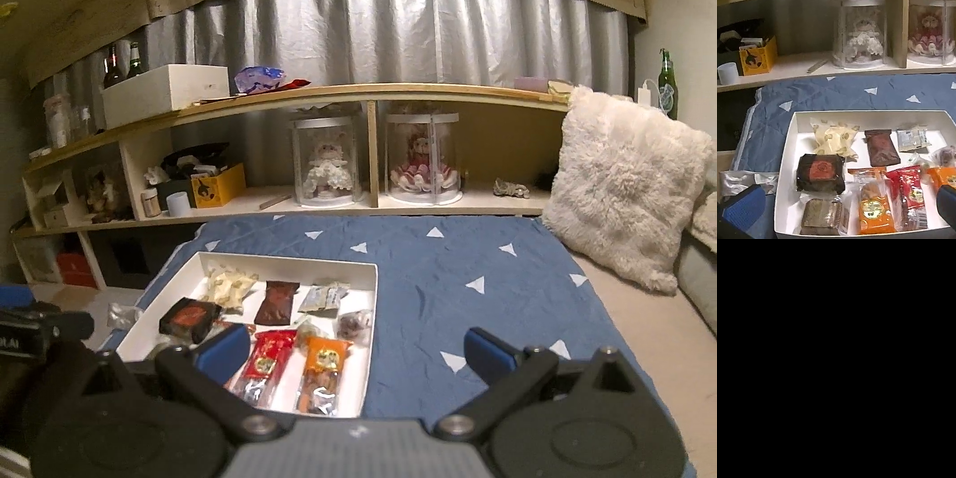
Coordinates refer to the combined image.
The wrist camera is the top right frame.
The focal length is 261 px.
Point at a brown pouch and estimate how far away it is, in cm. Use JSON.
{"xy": [882, 147], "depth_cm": 48.1}
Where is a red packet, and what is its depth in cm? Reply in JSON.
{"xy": [908, 196], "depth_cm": 36.8}
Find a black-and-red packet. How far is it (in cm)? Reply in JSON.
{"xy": [820, 173], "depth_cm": 39.6}
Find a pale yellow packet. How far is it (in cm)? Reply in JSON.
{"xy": [833, 136], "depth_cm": 47.4}
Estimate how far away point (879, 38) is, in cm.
76.4
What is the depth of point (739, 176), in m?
0.398
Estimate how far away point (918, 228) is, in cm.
32.7
